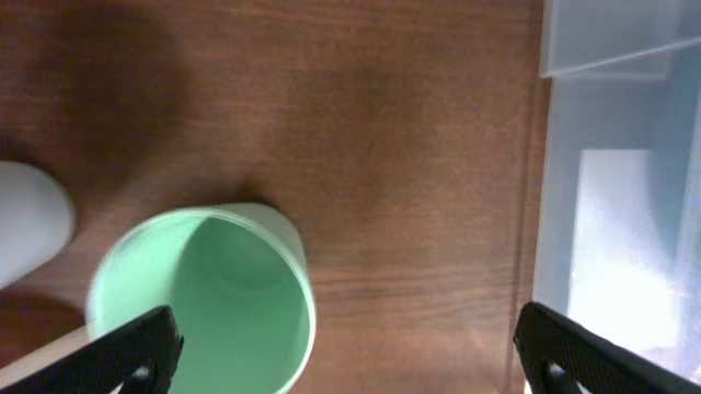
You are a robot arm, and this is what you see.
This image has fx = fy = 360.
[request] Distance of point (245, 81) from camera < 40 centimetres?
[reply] Yes
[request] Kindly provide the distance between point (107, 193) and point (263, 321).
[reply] The distance is about 11.4 centimetres.
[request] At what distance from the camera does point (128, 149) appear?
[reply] 19.4 centimetres, roughly.
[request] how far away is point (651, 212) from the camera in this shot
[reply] Estimated at 21.1 centimetres.
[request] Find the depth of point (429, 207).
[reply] Point (429, 207) sits about 20.6 centimetres away.
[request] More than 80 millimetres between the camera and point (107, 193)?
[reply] Yes
